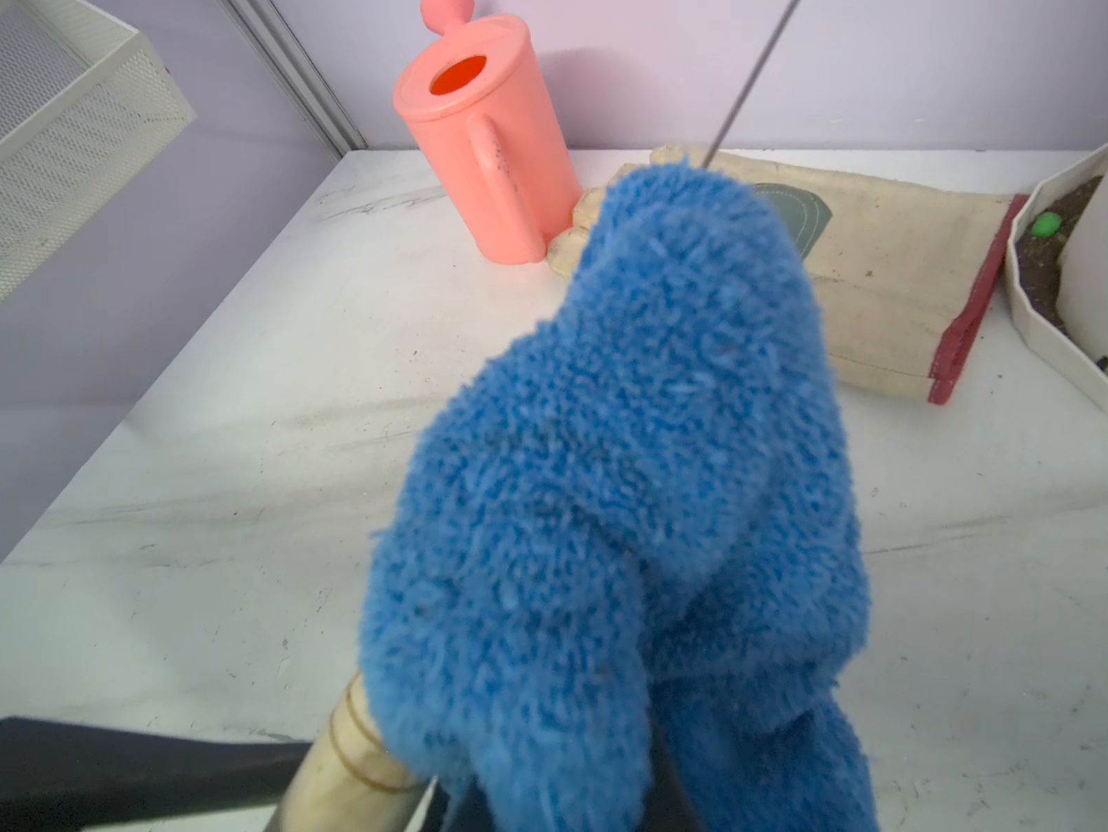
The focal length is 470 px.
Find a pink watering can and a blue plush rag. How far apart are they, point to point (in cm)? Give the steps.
Pink watering can: pixel (470, 91), depth: about 26.5 cm
Blue plush rag: pixel (609, 543), depth: about 5.7 cm
Gap across the image: about 19.2 cm
Depth gap = 26.5 - 5.7 = 20.8 cm
Distance = sqrt(gap across the image^2 + depth gap^2) = sqrt(19.2^2 + 20.8^2) = 28.3 cm
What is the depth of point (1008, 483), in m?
0.19
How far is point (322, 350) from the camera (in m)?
0.40
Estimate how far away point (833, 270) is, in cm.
25.6
